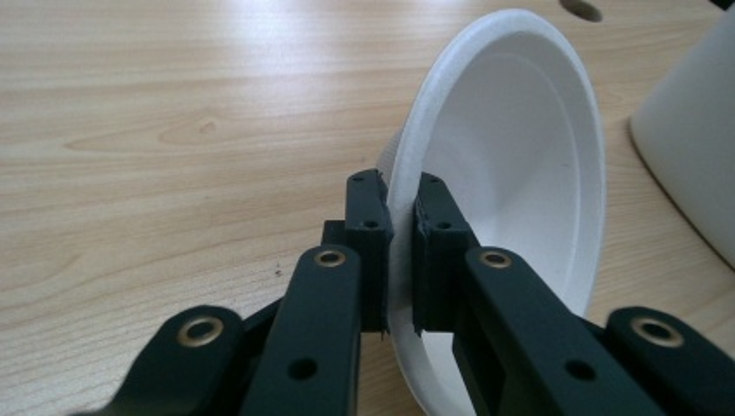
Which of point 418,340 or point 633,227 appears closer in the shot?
point 418,340

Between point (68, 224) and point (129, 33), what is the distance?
0.136m

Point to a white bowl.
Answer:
[510, 174]

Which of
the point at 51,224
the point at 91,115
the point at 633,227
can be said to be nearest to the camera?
the point at 51,224

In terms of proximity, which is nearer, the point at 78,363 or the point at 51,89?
the point at 78,363

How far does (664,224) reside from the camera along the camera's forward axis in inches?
8.95

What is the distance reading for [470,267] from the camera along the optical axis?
0.244 ft

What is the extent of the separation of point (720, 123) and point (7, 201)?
0.356 meters

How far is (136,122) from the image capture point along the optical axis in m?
0.189

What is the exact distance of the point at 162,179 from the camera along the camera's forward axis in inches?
6.86

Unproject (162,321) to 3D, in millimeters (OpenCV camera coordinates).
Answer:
(-77, 42, 140)

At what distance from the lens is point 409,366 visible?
0.321 ft

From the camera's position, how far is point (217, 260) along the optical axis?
158 millimetres

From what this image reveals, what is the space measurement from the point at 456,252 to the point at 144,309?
12.2cm

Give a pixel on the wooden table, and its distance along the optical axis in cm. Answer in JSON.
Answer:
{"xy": [156, 130], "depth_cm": 18.9}

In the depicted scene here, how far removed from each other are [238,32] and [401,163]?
208mm

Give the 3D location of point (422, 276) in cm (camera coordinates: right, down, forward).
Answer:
(1.2, 1.6, 8.6)

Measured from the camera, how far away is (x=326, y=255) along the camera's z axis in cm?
7.8

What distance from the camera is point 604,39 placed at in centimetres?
36.1
